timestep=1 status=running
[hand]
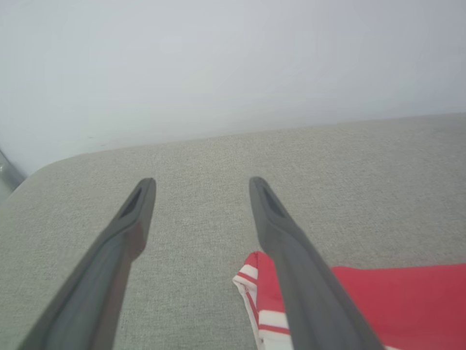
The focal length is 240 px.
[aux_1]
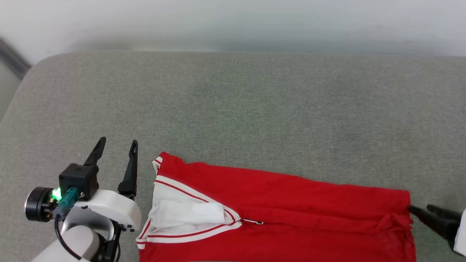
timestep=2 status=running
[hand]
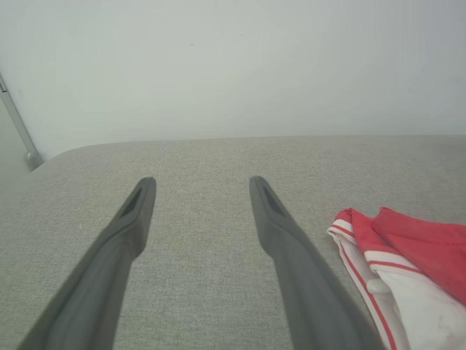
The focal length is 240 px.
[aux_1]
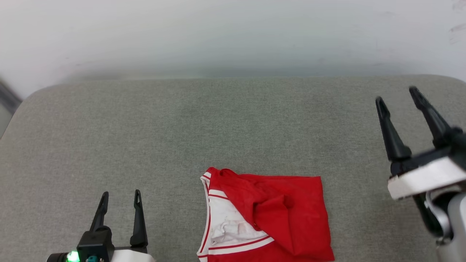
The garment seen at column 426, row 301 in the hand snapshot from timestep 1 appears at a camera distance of 0.189 m.
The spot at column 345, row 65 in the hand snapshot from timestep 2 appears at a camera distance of 0.575 m.
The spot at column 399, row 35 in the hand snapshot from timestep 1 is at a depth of 0.521 m.
